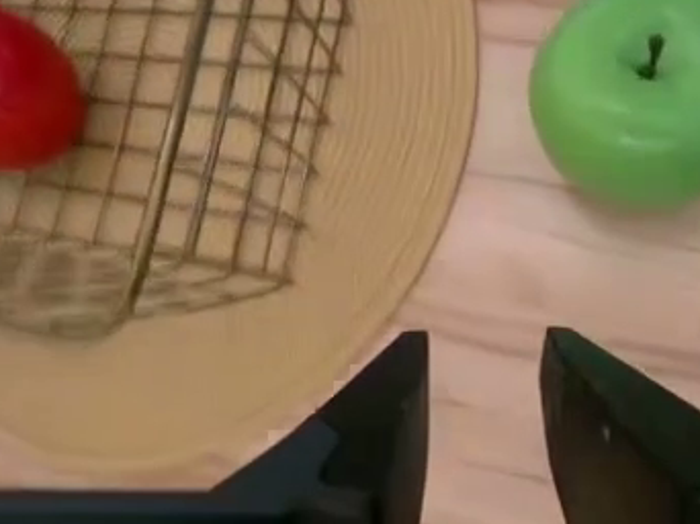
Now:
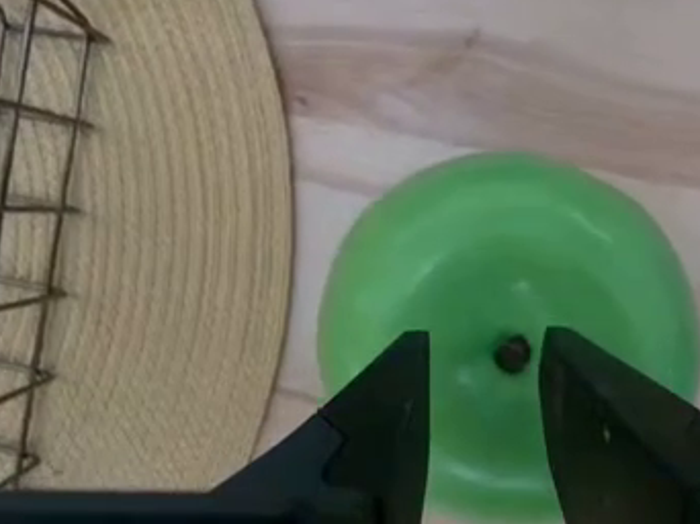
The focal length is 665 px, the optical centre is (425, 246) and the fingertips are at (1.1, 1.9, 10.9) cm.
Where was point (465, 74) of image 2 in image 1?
out of view
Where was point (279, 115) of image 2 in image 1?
[470, 0]
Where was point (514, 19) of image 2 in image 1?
out of view
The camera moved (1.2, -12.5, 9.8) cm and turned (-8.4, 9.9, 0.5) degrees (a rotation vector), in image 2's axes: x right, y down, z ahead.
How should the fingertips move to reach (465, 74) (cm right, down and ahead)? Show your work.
In image 1: out of view, so can't triangulate
Depth ≈ 19.7 cm
Right of the camera = (x - centre x) * depth / focal length = (465 - 425) * 19.7 / 665 = 1.2 cm
Down from the camera = (y - centre y) * depth / focal length = (74 - 246) * 19.7 / 665 = -5.1 cm
From the fingertips = (right, down, depth) - fingertips = (1.2, -5.1, 19.7) - (1.1, 1.9, 10.9) = (0.1, -7.0, 8.8) cm
If I closed now, would that point be between the fingertips? no
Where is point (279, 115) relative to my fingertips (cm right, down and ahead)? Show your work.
In image 1: (470, 0)
Lens distortion: small
Corrected for the turn = (470, 0) rotated by (8.4, -9.9, -0.5) degrees = (351, -119)
Disparity in y = -119 - 115 = -234 px
Pixels from centre = -119 - 246 = -365 px
Depth = (focal length * move down - pixels from centre * move ahead) / disparity = (665 * (-12.5) - (-365) * 9.8) / (-234) = (-8312.5 - (-3577)) / (-234) = -4735.5 / (-234) = 20.2 cm
Right of the camera = (x - centre x) * depth / focal length = (279 - 425) * 20.2 / 665 = -4.4 cm
Down from the camera = (y - centre y) * depth / focal length = (115 - 246) * 20.2 / 665 = -4.0 cm
From the fingertips = (right, down, depth) - fingertips = (-4.4, -4.0, 20.2) - (1.1, 1.9, 10.9) = (-5.5, -5.9, 9.3) cm
If I closed now, would that point be between the fingertips? no
